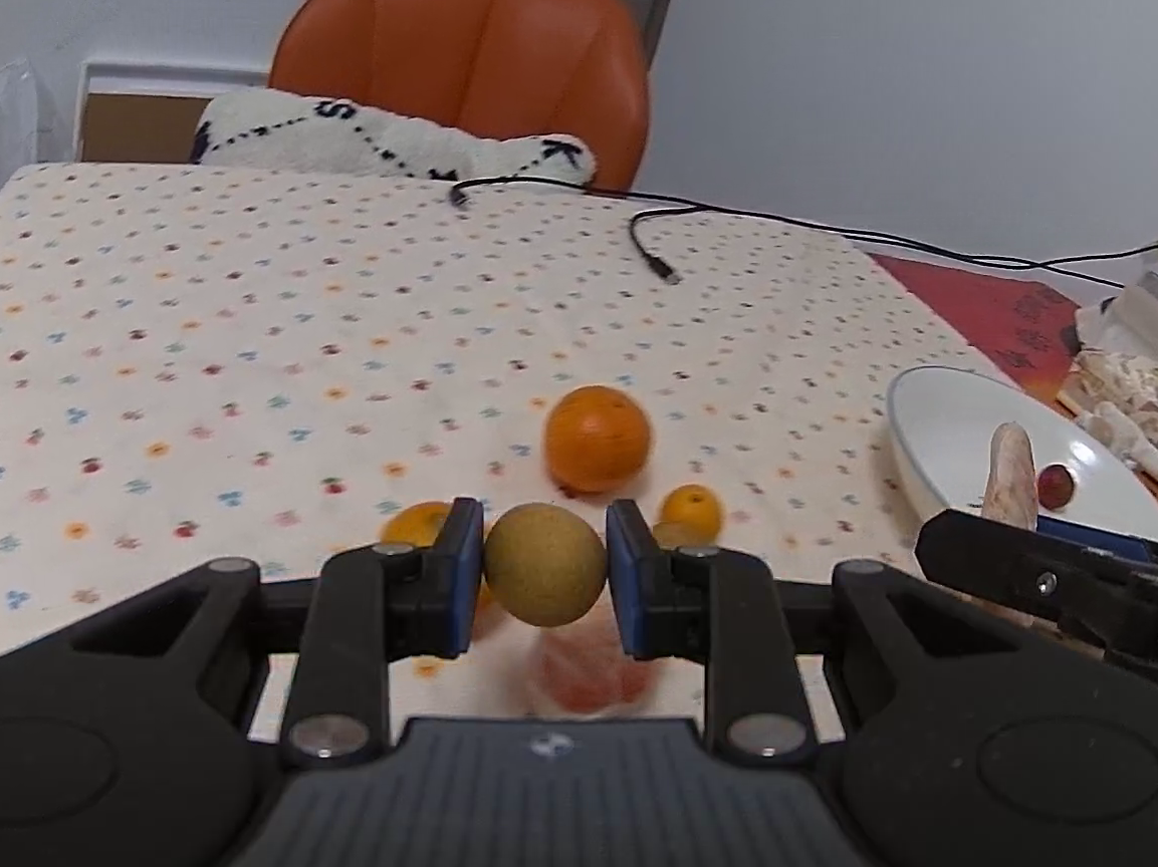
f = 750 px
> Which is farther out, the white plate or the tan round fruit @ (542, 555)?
the white plate
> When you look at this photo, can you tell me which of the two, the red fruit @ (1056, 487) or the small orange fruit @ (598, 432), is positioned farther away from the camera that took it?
the red fruit
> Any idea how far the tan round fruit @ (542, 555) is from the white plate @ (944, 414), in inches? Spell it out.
thirteen inches
